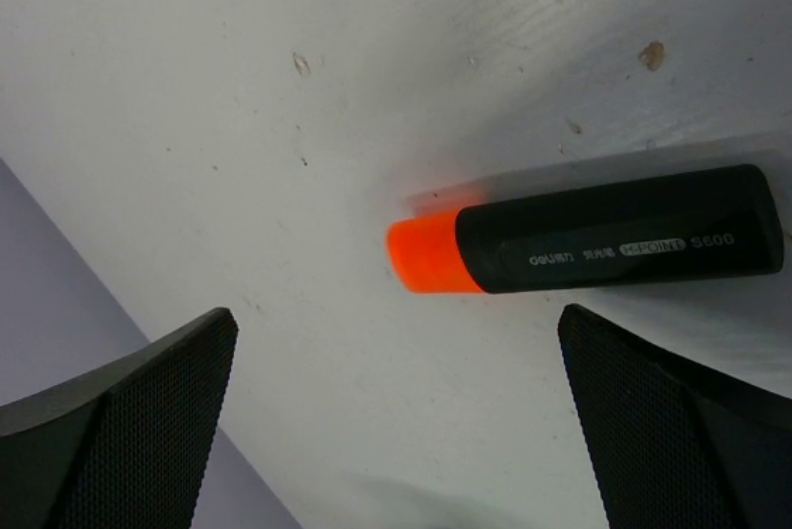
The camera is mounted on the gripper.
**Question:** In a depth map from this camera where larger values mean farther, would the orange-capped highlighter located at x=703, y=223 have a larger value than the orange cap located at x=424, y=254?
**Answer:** no

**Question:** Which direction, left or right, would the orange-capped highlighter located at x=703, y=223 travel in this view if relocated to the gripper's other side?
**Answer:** left

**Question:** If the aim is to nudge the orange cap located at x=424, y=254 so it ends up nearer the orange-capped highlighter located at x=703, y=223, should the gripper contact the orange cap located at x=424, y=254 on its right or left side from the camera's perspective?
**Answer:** left

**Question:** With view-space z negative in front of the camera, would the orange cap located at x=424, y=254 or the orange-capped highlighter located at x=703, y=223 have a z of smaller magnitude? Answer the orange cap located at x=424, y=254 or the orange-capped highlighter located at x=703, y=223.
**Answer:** the orange-capped highlighter

